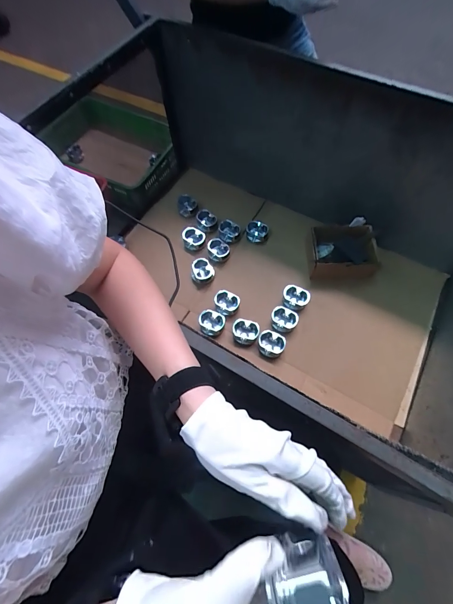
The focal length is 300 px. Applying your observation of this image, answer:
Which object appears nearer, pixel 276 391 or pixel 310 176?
pixel 276 391

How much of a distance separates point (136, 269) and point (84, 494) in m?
0.233

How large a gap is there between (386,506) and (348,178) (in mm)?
1030

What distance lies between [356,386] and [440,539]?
505mm

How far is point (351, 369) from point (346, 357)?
0.036 m

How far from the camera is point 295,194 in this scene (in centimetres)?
119.8

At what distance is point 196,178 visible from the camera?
1192mm

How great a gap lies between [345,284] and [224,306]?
0.399m

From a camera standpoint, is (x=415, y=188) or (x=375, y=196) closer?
(x=415, y=188)

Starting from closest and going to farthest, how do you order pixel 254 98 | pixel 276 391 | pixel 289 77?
pixel 276 391, pixel 289 77, pixel 254 98

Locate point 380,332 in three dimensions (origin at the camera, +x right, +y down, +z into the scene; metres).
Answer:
(0.476, 0.096, 0.923)

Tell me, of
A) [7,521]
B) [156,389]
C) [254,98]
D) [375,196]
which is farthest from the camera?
[375,196]

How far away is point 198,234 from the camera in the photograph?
103.7 cm

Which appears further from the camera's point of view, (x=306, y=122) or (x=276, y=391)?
(x=306, y=122)

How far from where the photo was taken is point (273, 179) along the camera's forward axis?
1159 mm

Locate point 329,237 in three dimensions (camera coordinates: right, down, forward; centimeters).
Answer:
(34.1, -21.3, 99.1)

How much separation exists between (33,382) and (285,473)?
0.213 m

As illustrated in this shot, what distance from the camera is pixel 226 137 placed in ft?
3.239

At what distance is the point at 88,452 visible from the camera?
27.7 centimetres

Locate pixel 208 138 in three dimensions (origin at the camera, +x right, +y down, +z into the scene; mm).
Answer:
(-59, -552, 1019)

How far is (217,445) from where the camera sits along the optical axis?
0.832ft

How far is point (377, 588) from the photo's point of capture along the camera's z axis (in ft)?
2.575

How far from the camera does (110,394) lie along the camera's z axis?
329 mm
